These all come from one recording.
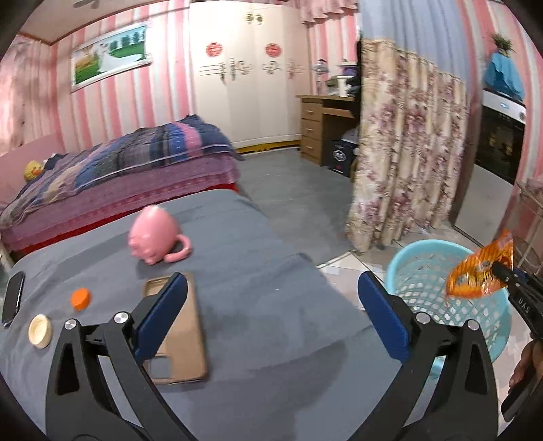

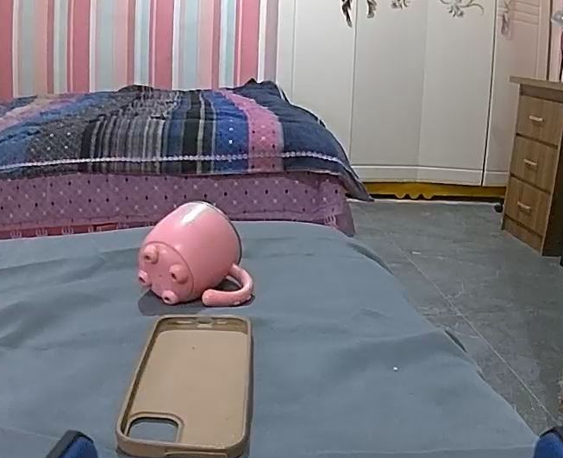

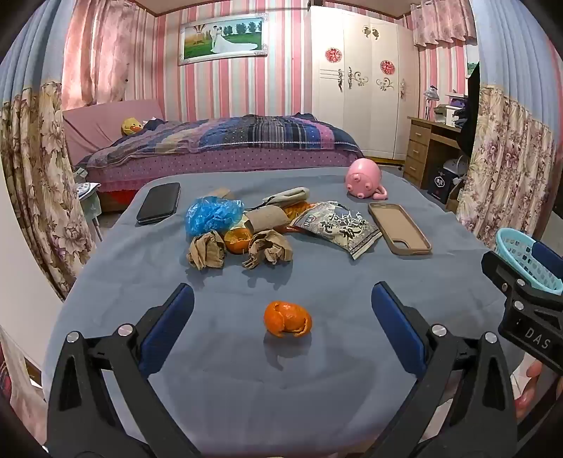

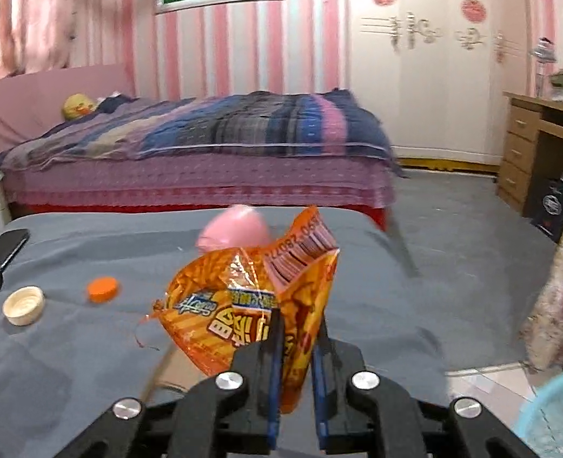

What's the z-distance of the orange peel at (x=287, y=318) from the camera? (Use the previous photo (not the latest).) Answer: About 167 mm.
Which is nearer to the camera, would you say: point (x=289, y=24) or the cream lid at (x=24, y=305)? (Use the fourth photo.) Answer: The cream lid at (x=24, y=305).
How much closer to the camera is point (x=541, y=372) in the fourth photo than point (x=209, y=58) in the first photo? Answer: 1157 mm.
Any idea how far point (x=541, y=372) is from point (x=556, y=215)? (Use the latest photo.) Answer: About 1133 mm.
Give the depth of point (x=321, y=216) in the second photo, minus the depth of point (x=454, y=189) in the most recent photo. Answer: -728 mm.
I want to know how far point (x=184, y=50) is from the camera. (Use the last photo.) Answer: About 2889 mm.
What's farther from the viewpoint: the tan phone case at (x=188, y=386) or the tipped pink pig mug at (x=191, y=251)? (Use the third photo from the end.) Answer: The tipped pink pig mug.
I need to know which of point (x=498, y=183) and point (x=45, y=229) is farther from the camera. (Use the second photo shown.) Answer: Point (x=498, y=183).
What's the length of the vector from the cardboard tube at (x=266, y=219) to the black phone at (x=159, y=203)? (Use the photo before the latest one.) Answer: About 247 mm.
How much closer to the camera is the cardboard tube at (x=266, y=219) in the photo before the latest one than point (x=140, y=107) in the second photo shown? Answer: 1379 mm.
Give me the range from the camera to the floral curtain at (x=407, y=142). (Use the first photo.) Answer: About 681 mm.
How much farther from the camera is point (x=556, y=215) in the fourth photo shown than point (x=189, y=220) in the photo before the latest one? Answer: 1104 mm.
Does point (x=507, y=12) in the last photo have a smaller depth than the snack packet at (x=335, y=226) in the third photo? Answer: Nope.
